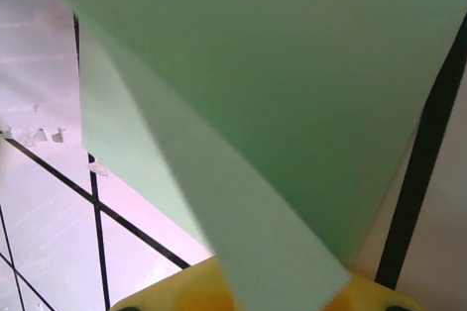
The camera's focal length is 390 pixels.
(1) Give the up/down error between the gripper's forward axis and the sheet at (264, 28), measured in the wrist camera view.
Solution: 5.5 centimetres up.
